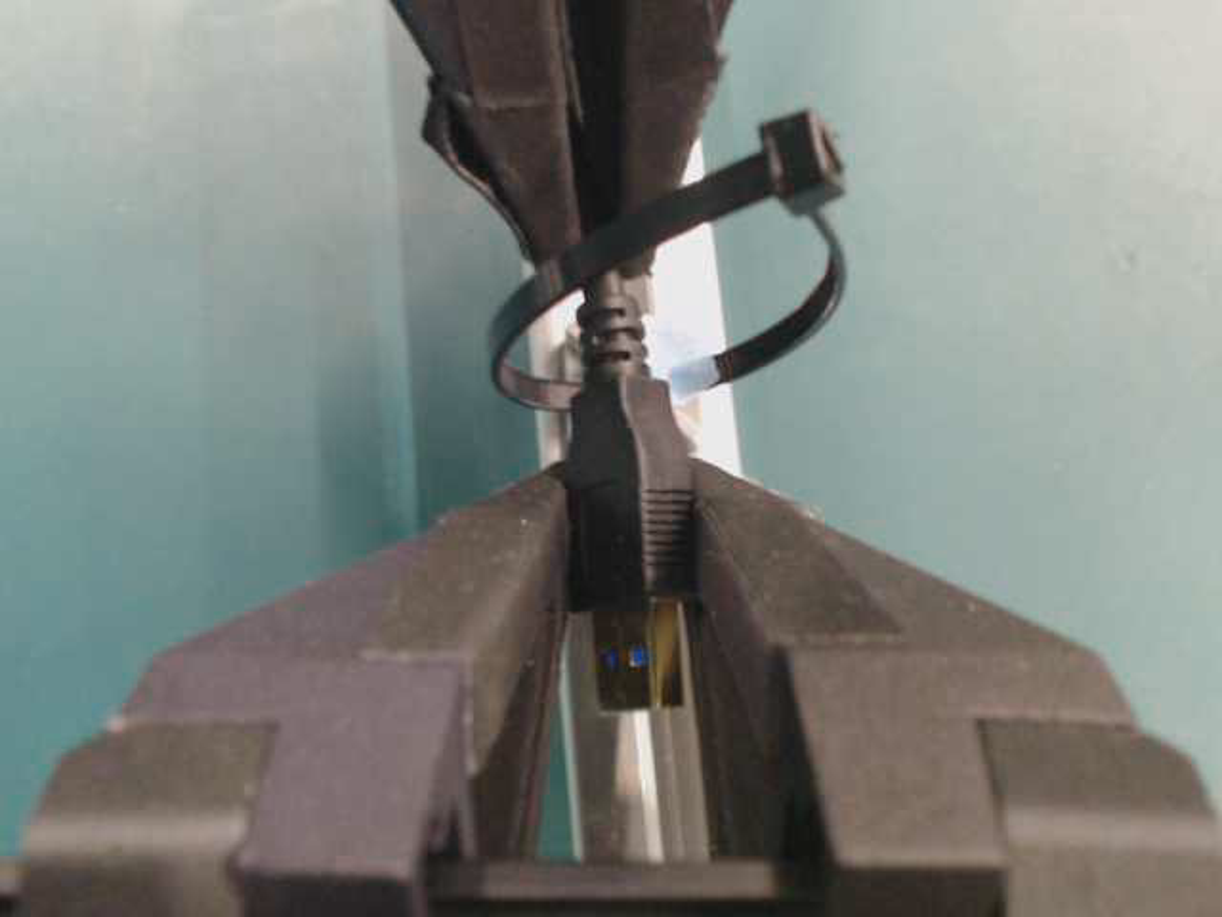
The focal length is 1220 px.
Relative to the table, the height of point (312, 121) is 0.0 inches.
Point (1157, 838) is 5.7 inches above the table.
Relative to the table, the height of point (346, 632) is 5.1 inches.
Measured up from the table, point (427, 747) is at 5.5 inches.
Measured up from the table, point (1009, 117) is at 0.0 inches.
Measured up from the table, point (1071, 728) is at 5.5 inches.
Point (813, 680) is 5.4 inches above the table.
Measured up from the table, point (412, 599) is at 4.8 inches.
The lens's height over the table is 8.0 inches.
